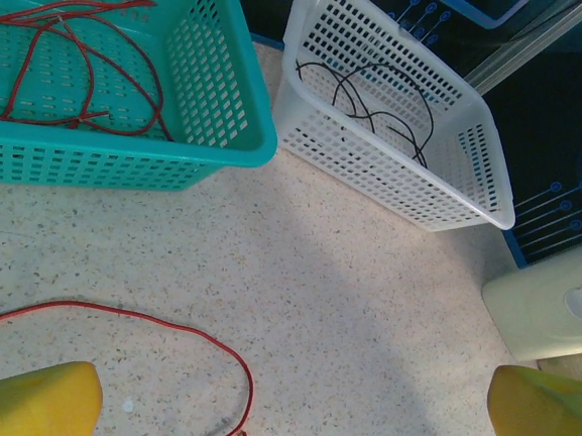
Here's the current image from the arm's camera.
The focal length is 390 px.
Input: To bring the white basket seen at (410, 189) to the middle of the view, should the viewport pan left or right?
[A] left
[B] right
Output: [B]
Input: To push the teal basket seen at (197, 42) off the farther of the photo's left and right edges, which side of it do I poke, right or left?
[A] right
[B] left
Output: [B]
Input: If this photo were cut into a left photo and a right photo, which one, right or left, would the teal basket seen at (197, 42) mostly be missing from?
[A] right
[B] left
Output: [A]
